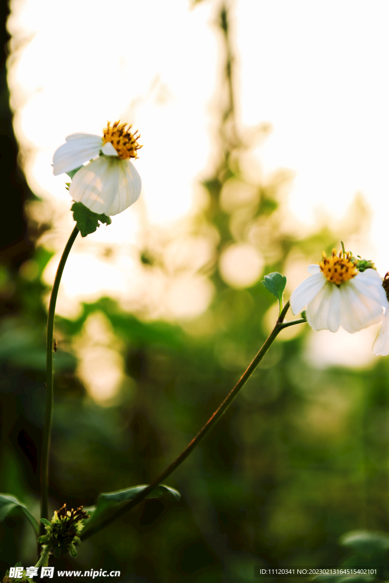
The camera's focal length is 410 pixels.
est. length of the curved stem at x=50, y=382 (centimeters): 6.6
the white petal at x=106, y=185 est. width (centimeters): 1.5
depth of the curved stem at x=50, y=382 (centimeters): 8.5
